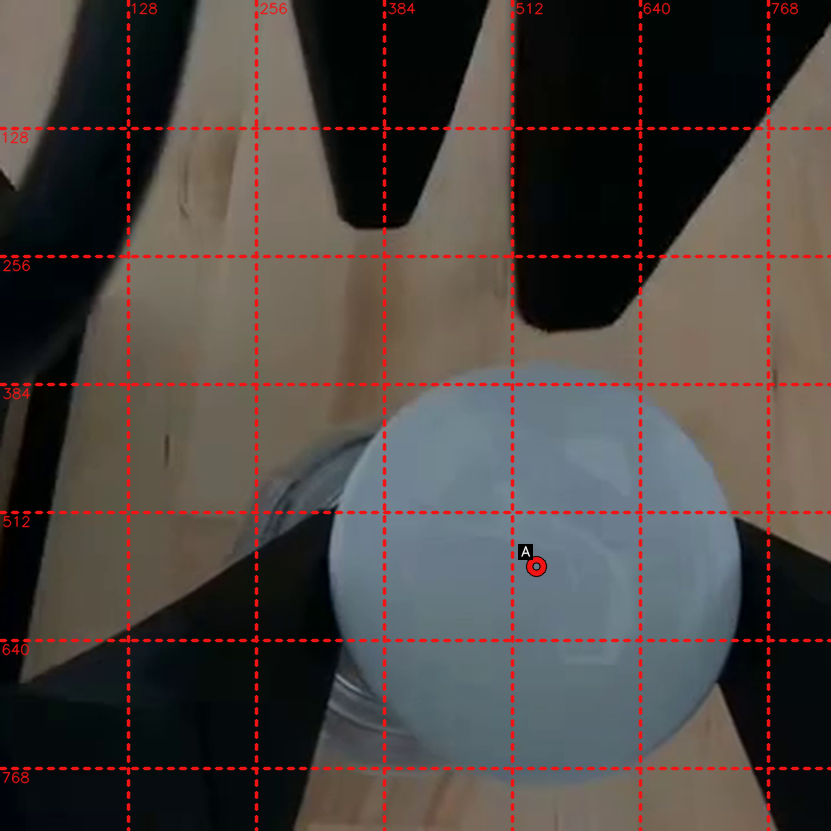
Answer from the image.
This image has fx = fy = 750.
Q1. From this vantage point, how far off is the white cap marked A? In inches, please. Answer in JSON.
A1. {"value_in": 3.3}

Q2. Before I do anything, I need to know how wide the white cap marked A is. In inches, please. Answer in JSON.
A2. {"value_in": 1.9}

